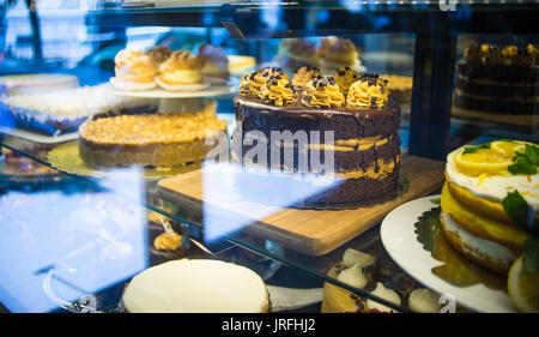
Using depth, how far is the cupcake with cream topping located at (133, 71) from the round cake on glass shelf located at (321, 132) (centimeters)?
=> Around 53.0 centimeters.
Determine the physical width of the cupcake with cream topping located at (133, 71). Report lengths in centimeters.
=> Around 8.0 centimeters.
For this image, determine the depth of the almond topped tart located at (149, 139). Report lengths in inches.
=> Around 52.6 inches.
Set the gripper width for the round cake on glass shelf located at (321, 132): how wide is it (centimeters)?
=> Around 25.4 centimeters.
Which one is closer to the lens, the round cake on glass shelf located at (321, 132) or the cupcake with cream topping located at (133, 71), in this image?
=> The round cake on glass shelf.
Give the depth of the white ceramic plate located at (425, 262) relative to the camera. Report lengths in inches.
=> Around 34.5 inches.
